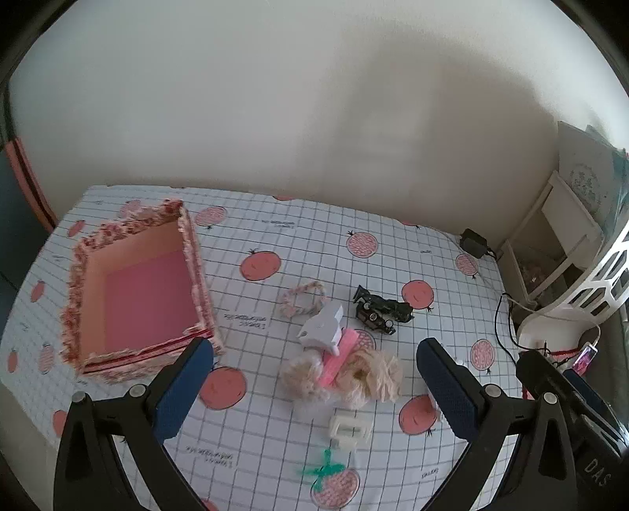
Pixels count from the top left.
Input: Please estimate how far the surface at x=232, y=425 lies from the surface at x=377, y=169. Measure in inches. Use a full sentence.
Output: The direct distance between the surface at x=232, y=425 and the surface at x=377, y=169 works out to 22 inches.
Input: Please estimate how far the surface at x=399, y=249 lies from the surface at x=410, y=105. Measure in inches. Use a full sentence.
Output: The direct distance between the surface at x=399, y=249 and the surface at x=410, y=105 works out to 12 inches.
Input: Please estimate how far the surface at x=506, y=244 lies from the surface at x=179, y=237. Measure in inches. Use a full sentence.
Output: The direct distance between the surface at x=506, y=244 and the surface at x=179, y=237 works out to 33 inches.
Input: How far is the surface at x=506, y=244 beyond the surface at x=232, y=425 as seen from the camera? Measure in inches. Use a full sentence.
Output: The additional distance from the camera to the surface at x=506, y=244, beyond the surface at x=232, y=425, is 11 inches.
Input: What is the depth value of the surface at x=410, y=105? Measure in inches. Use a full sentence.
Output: In camera coordinates, the surface at x=410, y=105 has a depth of 15 inches.
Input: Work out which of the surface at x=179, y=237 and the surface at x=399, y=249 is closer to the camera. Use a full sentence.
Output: Comparing the surface at x=179, y=237 and the surface at x=399, y=249, the smaller distance from the camera belongs to the surface at x=179, y=237.
